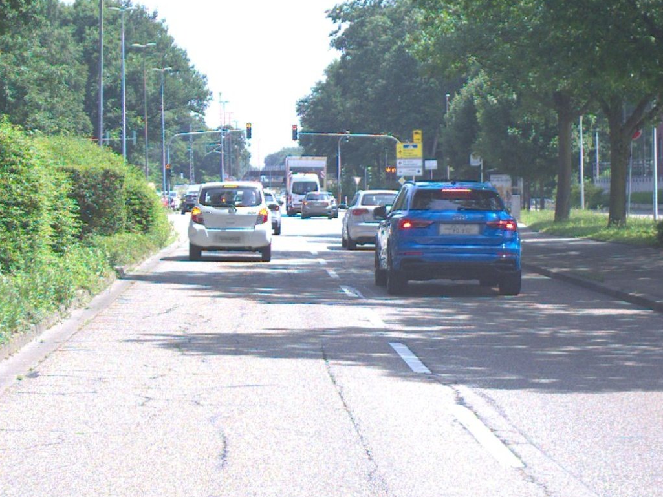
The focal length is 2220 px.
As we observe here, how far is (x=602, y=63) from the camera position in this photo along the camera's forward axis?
49.2m

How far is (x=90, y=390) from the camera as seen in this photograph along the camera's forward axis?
16337 mm

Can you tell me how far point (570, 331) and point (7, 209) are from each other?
7.39 m

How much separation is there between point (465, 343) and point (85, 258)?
9.40m

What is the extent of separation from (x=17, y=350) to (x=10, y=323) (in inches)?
17.9

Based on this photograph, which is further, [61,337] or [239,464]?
[61,337]

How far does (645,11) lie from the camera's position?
4275 centimetres

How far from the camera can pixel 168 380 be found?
1701 centimetres

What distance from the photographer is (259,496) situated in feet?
35.8

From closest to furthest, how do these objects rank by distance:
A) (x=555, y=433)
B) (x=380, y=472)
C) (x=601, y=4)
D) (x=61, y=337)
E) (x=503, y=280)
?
(x=380, y=472), (x=555, y=433), (x=61, y=337), (x=503, y=280), (x=601, y=4)

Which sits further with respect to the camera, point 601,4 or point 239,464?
point 601,4

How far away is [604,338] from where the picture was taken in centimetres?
2262

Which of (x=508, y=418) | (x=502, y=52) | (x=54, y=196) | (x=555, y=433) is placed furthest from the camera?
(x=502, y=52)

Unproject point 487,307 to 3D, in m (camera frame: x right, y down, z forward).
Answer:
(1.93, 0.74, 27.69)

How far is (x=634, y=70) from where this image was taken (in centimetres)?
4895

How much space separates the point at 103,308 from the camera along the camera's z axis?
25.9 m

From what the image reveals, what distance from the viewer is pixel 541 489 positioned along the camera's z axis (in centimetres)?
1144

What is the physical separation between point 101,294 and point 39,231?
53.6 inches

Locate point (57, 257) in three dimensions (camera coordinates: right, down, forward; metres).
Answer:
(-3.12, 0.10, 25.24)

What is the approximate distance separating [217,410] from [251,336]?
7008 millimetres

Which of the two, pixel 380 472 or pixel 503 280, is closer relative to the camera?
pixel 380 472

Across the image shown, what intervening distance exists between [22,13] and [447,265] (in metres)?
10.4

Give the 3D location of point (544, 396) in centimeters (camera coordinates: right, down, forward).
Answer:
(157, 109, 1652)
